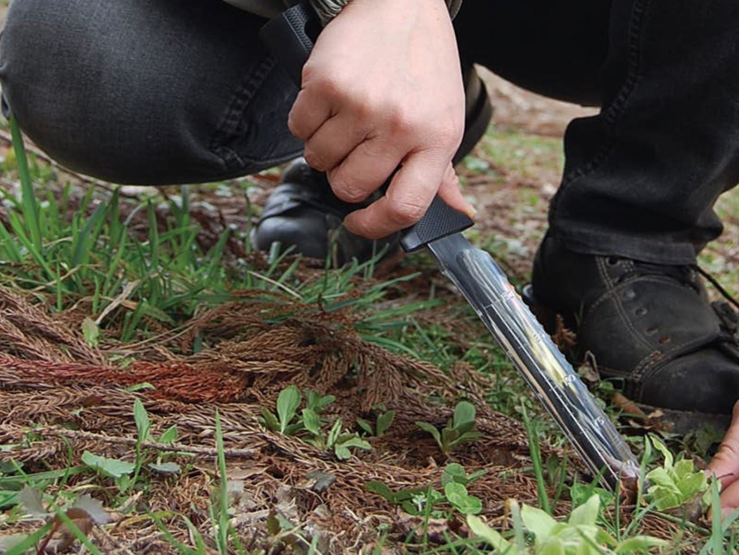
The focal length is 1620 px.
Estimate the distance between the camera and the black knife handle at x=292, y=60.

32.7 inches

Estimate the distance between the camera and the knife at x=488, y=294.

31.9 inches

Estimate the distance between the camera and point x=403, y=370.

34.7 inches

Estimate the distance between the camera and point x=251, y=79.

38.7 inches

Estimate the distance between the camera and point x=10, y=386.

31.3 inches

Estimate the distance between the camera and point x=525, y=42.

43.2 inches

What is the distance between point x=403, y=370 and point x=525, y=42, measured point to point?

11.8 inches

